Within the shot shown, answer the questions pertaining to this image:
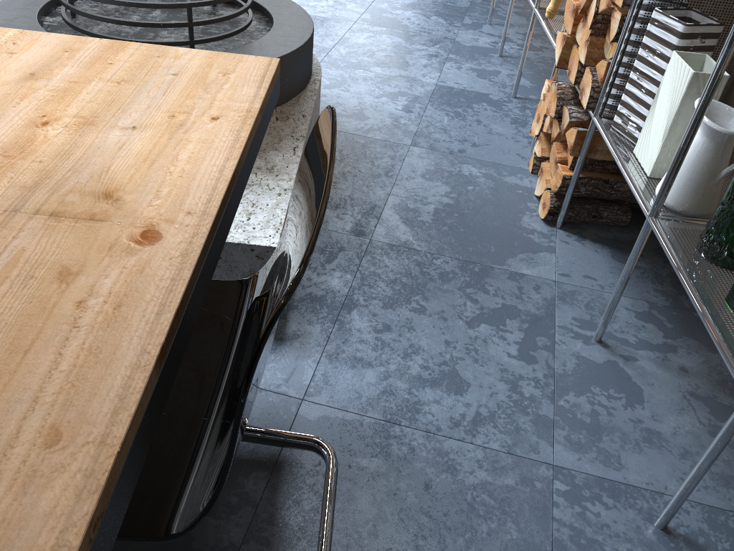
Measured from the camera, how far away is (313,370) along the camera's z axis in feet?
5.26

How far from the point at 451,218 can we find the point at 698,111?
0.96m

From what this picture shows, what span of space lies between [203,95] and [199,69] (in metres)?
0.12

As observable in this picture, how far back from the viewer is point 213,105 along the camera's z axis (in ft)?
3.56

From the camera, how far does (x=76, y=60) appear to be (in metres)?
1.17

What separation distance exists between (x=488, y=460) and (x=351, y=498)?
33 cm

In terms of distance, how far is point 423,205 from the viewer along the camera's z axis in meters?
2.26

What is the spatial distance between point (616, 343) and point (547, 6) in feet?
5.29

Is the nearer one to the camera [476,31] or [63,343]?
[63,343]

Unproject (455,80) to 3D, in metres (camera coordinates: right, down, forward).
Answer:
(0.45, -0.98, 3.21)

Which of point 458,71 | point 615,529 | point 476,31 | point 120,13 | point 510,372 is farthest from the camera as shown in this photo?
point 476,31

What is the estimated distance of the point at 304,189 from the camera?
0.87m

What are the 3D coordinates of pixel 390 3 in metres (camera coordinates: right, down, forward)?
(0.15, -1.75, 4.13)

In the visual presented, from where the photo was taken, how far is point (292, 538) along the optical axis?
1.26 m

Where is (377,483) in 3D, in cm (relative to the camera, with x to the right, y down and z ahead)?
(2, 45, 137)

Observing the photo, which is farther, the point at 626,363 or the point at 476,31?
the point at 476,31

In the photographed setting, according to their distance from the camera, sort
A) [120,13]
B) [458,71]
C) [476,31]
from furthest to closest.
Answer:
[476,31], [458,71], [120,13]

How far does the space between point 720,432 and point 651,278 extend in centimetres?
97

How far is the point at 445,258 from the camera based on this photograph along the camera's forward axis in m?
2.03

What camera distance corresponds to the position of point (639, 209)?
2.35 metres

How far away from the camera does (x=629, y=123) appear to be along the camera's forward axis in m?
1.84

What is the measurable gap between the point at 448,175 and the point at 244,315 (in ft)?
4.95

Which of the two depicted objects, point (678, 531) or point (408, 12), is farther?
point (408, 12)
